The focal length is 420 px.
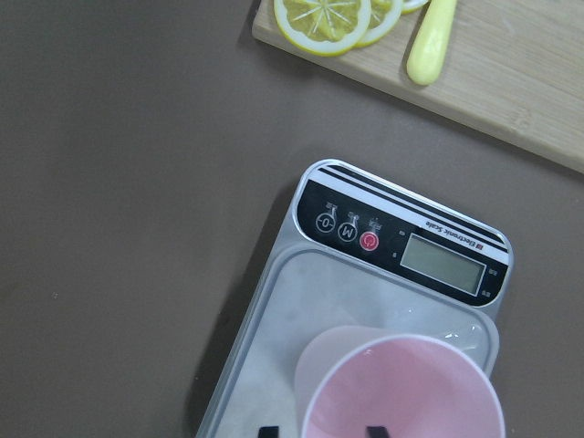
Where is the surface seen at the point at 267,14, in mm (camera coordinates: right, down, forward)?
(-15, -127, 259)

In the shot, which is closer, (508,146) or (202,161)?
(202,161)

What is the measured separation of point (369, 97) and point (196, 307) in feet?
0.58

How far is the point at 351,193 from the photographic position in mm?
258

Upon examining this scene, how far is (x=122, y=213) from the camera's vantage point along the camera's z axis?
257 mm

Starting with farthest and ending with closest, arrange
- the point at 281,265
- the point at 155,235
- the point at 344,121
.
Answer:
1. the point at 344,121
2. the point at 155,235
3. the point at 281,265

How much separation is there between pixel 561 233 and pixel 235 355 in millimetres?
242

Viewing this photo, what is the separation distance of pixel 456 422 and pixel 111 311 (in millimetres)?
197

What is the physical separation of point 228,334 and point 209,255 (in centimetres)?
5.0

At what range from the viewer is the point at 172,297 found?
0.26m

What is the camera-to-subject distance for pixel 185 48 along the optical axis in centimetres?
26.7

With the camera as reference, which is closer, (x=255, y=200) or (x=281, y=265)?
(x=281, y=265)

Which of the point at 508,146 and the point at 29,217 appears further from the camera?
the point at 508,146

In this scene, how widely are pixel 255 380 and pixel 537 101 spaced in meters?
0.26

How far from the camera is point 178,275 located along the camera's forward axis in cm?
26.1

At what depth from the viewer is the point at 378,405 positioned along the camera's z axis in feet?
0.73

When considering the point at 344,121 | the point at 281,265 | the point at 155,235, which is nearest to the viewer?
the point at 281,265

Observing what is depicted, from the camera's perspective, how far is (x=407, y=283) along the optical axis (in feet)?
0.81

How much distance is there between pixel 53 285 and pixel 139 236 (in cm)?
5.6

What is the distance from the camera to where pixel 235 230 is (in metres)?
0.27

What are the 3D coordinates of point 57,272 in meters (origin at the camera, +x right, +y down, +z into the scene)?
(-0.138, 0.030, 0.250)

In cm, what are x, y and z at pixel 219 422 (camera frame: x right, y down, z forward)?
(-3.9, 10.6, 22.4)

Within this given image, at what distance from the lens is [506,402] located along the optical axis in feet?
0.95
